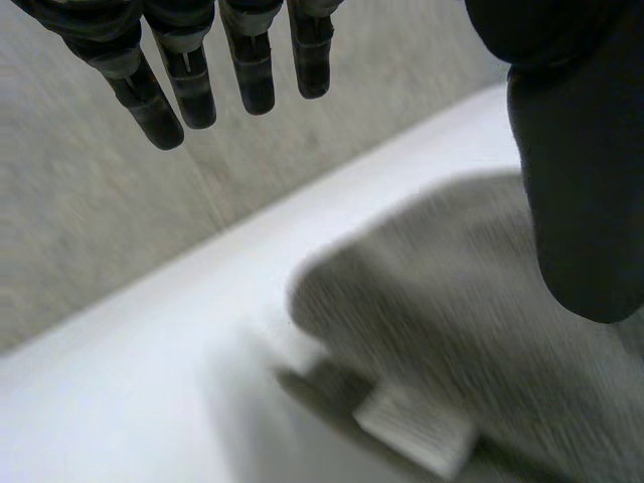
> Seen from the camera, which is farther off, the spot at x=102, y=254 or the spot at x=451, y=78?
the spot at x=451, y=78
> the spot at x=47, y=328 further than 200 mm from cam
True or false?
true
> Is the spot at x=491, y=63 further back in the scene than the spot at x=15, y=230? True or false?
true
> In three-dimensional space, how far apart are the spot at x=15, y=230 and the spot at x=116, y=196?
131 mm
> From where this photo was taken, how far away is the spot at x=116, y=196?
574 mm
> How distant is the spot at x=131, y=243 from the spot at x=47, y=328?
164 mm
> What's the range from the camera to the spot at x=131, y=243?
594 mm
